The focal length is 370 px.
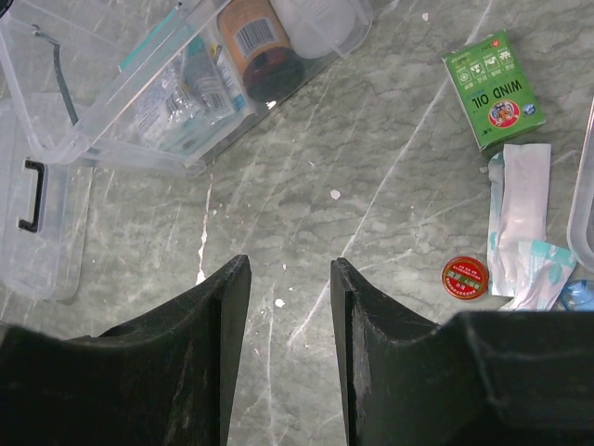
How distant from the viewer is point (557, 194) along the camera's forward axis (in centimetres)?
20.3

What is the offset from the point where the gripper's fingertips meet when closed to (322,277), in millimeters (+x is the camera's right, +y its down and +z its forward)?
(17, 25, 118)

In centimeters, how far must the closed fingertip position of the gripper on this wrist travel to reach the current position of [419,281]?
11.9

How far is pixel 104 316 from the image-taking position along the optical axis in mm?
380

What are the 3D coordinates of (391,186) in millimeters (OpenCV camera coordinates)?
(59, -23, 246)

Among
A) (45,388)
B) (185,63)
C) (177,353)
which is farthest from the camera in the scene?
(185,63)

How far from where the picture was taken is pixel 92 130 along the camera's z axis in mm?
201

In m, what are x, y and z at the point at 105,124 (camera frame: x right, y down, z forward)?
(-0.108, -0.052, 0.196)

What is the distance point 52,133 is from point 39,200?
0.207 metres

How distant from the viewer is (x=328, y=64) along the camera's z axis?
26.6 centimetres

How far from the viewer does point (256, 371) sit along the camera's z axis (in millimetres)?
293

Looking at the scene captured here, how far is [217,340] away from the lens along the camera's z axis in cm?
9.5

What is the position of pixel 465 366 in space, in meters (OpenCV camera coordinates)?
(0.015, 0.014, 0.034)

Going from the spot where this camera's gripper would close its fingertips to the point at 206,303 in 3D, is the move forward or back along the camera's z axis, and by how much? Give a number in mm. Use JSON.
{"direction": "back", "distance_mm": 55}

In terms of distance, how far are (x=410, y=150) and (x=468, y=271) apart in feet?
0.279

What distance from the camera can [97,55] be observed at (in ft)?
1.108

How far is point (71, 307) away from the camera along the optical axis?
1.334ft

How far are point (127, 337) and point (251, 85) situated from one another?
21.4 cm

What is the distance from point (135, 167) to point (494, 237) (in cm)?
23.9

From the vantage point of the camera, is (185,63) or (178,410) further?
(185,63)

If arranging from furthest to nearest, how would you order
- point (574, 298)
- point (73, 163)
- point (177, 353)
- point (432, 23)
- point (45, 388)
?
point (432, 23), point (73, 163), point (574, 298), point (177, 353), point (45, 388)

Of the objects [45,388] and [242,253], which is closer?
[45,388]

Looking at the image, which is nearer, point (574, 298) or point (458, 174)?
point (574, 298)

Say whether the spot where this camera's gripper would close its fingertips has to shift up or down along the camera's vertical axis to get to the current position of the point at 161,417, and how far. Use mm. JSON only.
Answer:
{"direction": "down", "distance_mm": 17}

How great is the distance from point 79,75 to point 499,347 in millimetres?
380

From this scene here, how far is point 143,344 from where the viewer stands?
2.37 inches

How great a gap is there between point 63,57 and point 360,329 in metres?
0.331
